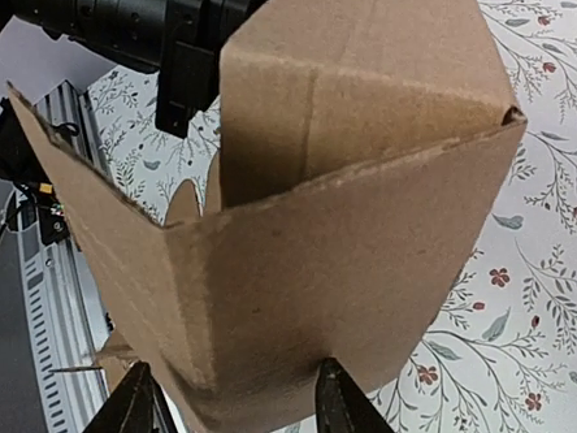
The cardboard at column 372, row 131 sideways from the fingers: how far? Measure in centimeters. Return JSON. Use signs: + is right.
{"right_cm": 2.6}
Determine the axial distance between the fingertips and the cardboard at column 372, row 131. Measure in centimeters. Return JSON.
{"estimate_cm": 1.1}
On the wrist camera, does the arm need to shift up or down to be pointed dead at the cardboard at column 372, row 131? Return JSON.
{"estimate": "up"}
